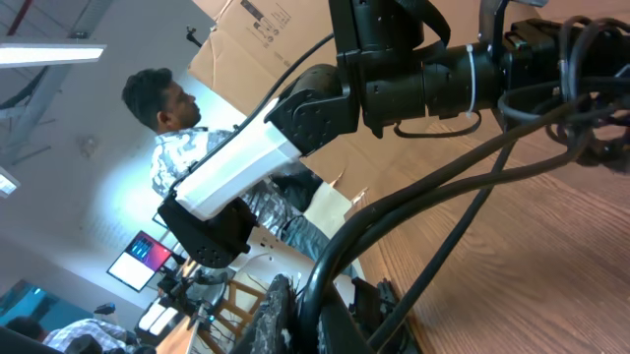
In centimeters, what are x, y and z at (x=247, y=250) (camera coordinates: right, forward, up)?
(-9.2, 45.3, -10.6)

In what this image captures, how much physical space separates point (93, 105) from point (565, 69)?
16.087 feet

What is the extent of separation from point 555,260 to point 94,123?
16.030 feet

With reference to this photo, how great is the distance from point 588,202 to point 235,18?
3.071 ft

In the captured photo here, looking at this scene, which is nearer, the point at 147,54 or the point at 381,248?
the point at 381,248

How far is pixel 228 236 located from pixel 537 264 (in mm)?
476

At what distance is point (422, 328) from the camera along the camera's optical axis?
584 millimetres

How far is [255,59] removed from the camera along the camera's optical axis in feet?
3.177

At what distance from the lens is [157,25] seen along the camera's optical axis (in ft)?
12.759

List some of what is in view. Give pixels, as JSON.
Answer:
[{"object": "patterned shirt", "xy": [173, 138]}]

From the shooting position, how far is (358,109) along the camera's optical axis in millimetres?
284

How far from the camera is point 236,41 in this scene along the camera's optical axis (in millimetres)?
956

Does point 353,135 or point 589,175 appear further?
point 353,135

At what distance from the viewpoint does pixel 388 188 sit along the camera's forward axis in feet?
3.378

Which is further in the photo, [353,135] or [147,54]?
[147,54]

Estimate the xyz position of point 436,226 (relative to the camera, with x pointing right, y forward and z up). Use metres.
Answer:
(0.287, 0.737, -0.119)

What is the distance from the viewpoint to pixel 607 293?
1.332 ft

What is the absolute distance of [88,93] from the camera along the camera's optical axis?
400.5 cm
